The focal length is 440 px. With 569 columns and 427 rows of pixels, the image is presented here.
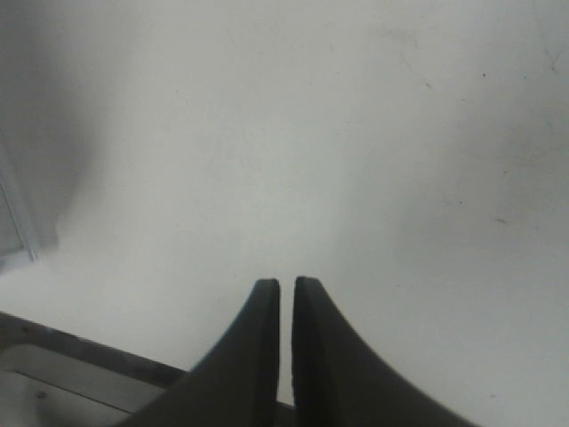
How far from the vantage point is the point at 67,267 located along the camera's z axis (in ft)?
1.004

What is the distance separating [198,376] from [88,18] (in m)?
0.277

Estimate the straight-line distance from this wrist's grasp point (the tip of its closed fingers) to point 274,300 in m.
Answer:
0.019

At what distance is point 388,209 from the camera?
0.839 feet

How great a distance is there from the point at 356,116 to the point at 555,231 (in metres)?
0.122

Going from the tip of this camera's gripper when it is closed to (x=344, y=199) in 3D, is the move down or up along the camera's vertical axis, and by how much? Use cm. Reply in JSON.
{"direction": "up", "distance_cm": 2.9}

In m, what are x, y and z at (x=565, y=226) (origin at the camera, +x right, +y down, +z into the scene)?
(0.148, 0.016, 0.237)

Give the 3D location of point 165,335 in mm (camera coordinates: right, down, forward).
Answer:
(-78, 92, 295)

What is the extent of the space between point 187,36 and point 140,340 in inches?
7.82

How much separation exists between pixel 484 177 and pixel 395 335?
10.4cm

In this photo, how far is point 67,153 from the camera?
29.7cm

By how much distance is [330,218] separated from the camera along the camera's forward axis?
26.3 centimetres

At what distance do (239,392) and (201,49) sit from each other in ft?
0.782

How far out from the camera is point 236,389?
69mm

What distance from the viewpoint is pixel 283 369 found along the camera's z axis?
0.922 ft

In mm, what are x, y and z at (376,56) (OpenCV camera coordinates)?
(51, -78, 249)

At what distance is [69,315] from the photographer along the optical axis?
0.309 m

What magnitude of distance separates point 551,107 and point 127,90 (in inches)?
9.61

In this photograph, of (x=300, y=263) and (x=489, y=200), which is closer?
(x=489, y=200)

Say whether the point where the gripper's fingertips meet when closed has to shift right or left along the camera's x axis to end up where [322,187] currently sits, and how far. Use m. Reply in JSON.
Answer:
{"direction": "right", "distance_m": 0.022}

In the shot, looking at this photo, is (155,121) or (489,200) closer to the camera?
(489,200)

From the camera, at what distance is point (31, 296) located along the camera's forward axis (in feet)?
1.030

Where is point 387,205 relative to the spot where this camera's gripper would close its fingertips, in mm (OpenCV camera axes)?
(59, -26, 135)

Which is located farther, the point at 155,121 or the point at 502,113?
the point at 155,121

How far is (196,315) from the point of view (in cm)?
28.9
